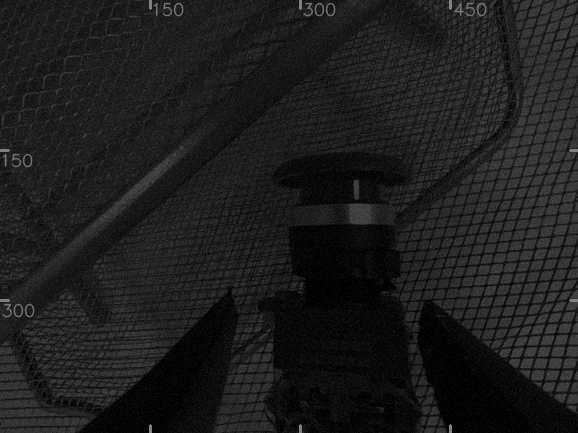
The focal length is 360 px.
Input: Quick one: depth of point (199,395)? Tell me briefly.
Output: Approximately 75 mm.
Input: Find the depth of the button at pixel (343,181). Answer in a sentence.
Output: It's 94 mm away.
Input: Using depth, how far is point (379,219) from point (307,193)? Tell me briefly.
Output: Roughly 21 mm.
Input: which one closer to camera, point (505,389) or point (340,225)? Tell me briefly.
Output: Point (505,389).
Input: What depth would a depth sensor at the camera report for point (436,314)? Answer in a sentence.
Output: That's 93 mm.
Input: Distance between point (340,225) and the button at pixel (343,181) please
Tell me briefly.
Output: Just about 12 mm.
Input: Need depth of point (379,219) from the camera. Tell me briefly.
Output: Looks like 92 mm.
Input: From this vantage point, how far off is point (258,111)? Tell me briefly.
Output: Looks like 98 mm.
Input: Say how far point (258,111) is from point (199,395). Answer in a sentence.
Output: My estimate is 71 mm.
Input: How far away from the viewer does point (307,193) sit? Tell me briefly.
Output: Estimated at 99 mm.
